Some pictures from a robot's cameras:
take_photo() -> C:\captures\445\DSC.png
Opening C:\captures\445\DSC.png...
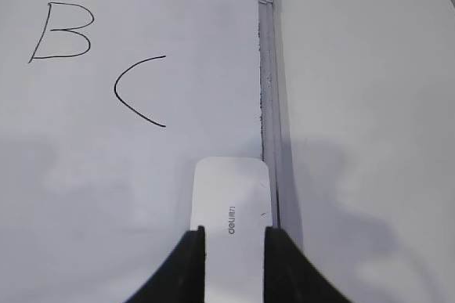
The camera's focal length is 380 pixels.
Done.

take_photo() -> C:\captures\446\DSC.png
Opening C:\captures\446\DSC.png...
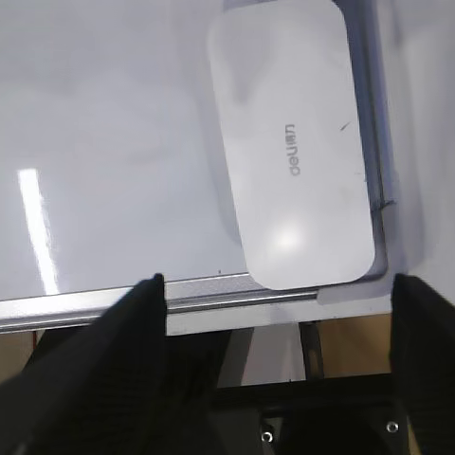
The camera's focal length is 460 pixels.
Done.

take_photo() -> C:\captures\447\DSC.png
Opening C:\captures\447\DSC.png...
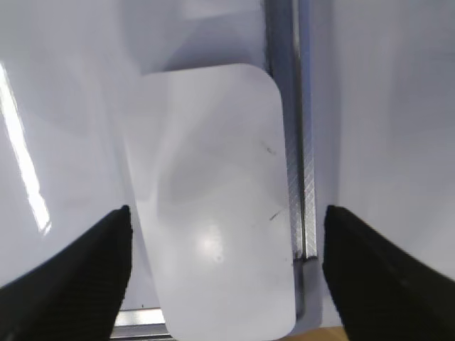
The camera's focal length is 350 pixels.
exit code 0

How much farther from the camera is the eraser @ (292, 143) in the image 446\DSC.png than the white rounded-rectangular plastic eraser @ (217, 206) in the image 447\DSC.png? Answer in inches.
2.6
